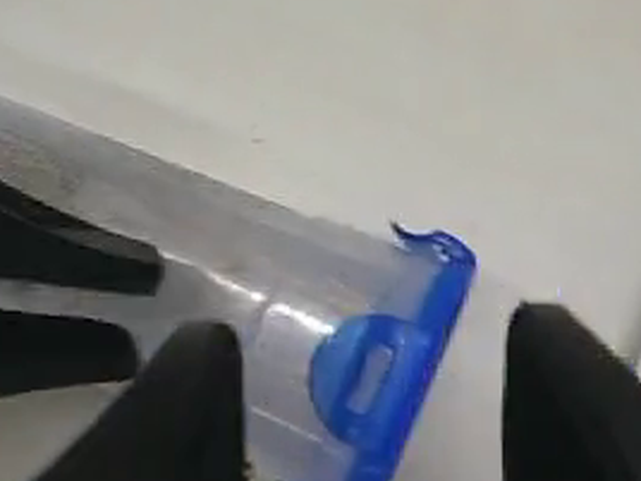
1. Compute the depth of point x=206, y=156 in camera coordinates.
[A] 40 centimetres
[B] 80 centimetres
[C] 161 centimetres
A
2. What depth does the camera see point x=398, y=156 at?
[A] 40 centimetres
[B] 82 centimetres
A
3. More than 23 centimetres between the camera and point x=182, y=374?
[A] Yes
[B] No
B
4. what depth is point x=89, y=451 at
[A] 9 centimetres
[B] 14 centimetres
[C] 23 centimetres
A
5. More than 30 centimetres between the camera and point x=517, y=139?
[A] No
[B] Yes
B
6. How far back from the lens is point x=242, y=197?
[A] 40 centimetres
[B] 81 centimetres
A
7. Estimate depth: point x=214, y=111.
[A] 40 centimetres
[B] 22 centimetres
A
